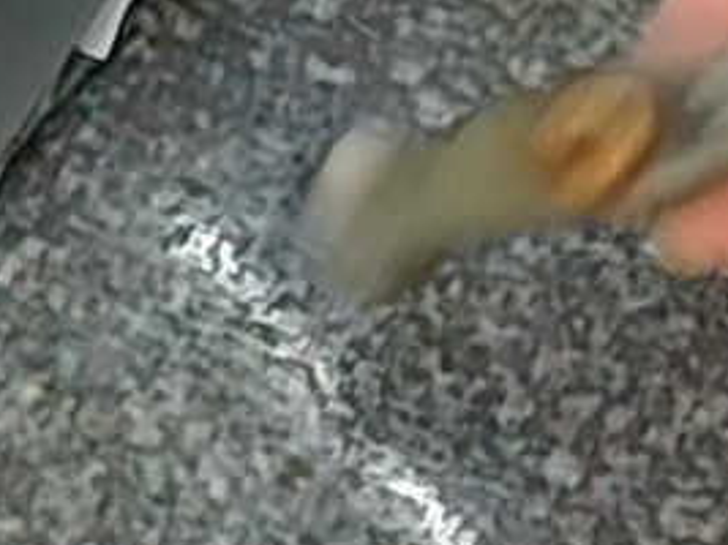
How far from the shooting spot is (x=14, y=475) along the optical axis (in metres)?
0.387

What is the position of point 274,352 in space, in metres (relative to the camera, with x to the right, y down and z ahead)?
(-0.020, 0.018, 0.392)

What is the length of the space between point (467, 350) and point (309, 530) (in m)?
0.053

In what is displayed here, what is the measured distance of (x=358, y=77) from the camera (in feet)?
1.337

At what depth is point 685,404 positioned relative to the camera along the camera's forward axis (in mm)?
384

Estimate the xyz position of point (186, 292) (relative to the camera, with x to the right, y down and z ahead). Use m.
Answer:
(-0.041, 0.005, 0.396)

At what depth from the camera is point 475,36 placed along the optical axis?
410 millimetres

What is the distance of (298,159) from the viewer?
0.404m

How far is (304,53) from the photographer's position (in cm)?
41.0

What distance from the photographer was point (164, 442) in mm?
387

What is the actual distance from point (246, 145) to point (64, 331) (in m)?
0.060

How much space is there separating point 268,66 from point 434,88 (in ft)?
0.132

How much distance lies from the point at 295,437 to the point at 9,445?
0.064 metres

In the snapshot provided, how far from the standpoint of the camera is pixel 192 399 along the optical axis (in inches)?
15.37

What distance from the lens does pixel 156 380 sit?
0.391 m

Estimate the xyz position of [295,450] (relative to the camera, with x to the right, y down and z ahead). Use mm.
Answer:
(-15, 40, 386)

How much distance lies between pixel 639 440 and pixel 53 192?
148mm

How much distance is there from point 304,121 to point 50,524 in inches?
4.28
